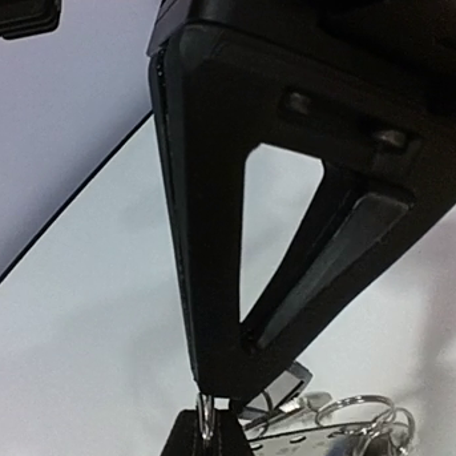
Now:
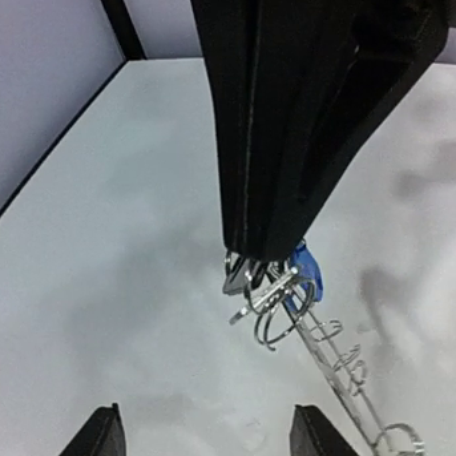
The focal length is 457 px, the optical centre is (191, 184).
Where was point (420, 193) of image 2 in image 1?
out of view
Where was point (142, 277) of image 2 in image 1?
hidden
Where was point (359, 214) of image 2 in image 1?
[441, 242]
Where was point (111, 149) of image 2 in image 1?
hidden
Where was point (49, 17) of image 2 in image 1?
[114, 19]
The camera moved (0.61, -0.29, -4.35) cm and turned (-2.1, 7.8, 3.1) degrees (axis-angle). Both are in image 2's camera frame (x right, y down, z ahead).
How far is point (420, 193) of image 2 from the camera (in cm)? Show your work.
Match in image 1: out of view, so can't triangulate
Estimated depth ≈ 44.5 cm
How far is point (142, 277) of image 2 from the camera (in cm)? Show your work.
Match in image 1: hidden, so can't triangulate
Estimated depth ≈ 47.9 cm
